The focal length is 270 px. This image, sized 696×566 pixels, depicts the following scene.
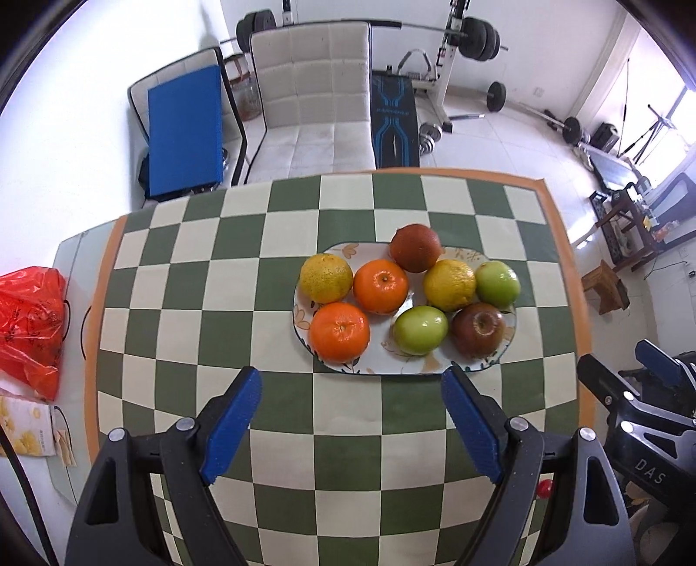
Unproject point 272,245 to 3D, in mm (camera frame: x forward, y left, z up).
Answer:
(349, 105, 68)

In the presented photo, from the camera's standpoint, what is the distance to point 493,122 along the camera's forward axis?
148.6 cm

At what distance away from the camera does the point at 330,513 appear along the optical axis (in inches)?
9.54

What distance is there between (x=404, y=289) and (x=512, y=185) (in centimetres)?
31.9

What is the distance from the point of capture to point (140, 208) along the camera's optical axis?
0.747 metres

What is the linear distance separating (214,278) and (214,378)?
134 millimetres

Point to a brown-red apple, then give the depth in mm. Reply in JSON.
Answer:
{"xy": [477, 329], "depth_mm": 252}

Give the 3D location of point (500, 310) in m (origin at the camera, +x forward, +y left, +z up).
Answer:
(0.284, -0.180, -0.018)

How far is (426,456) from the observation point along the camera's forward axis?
0.265 m

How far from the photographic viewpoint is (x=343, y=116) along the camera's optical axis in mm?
814

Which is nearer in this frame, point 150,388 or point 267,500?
point 267,500

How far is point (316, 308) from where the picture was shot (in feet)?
0.983

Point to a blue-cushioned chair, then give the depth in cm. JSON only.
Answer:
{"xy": [185, 136], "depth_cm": 63.0}

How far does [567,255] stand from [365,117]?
812 millimetres

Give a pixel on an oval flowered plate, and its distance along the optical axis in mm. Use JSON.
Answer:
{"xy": [382, 363], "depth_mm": 283}

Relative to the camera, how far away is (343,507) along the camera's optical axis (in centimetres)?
24.6

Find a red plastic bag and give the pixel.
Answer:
(29,312)

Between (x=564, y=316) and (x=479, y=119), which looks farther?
(x=479, y=119)

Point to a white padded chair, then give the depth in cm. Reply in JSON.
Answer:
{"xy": [311, 113], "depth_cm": 79.7}

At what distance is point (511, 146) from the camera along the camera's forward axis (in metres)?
1.401

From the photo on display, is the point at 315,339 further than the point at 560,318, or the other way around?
the point at 560,318

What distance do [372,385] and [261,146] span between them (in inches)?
34.54
